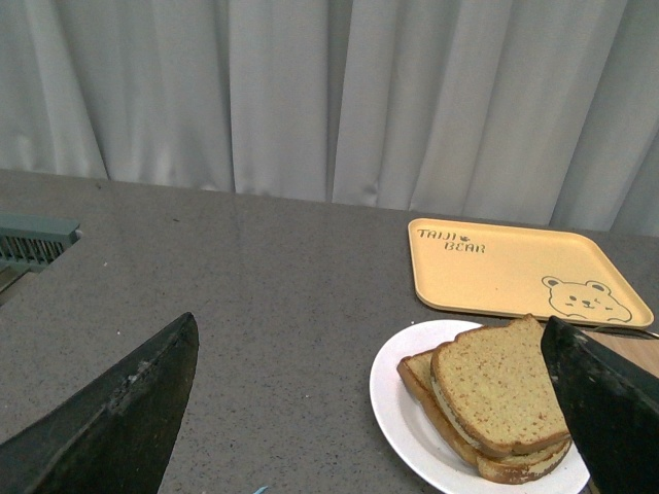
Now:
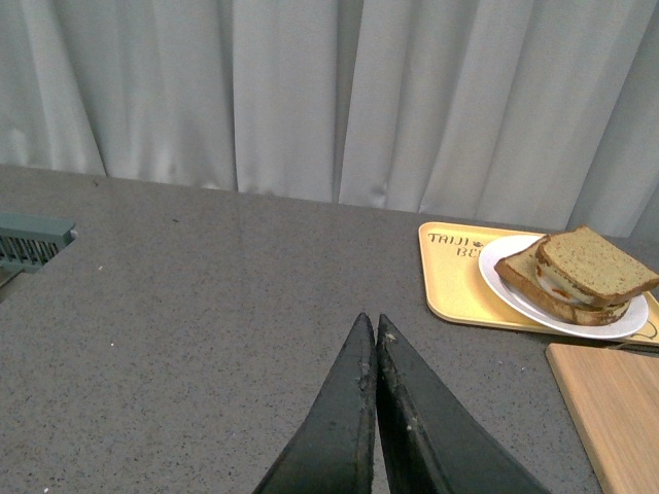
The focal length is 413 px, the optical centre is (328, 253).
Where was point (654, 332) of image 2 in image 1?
[629, 317]
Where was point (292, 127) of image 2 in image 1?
[287, 129]
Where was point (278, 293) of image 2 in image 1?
[275, 285]
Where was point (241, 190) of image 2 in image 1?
[238, 191]
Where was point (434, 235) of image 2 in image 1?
[422, 230]
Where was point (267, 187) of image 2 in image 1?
[263, 188]
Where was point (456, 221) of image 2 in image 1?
[445, 218]
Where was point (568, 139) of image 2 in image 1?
[548, 138]
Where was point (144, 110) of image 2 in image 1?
[145, 115]
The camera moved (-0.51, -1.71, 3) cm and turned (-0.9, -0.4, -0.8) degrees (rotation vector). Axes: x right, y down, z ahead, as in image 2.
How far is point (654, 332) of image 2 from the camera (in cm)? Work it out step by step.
Same point in image 1: (629, 317)
Lens distortion: small
Without the rotation = (629, 317) rotated by (0.9, 0.4, 0.8) degrees = (632, 315)
Parallax in x = 632 − 654 = -22 px
Pixels from centre = 632 − 328 = 304 px
Depth = (focal length × move right − pixels from centre × move ahead) ÷ parallax = (413 × (-0.51) − 304 × 3) ÷ (-22) = (-210.63 − 912) ÷ (-22) = -1122.63 ÷ (-22) = 51.0 cm
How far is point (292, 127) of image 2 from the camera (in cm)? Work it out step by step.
Same point in image 1: (287, 129)
Lens distortion: small
Without the rotation = (287, 129) rotated by (0.9, 0.4, 0.8) degrees = (292, 121)
Parallax in y = 121 − 127 = -6 px, too small to triangulate
Estimated depth ≈ 66.6 cm
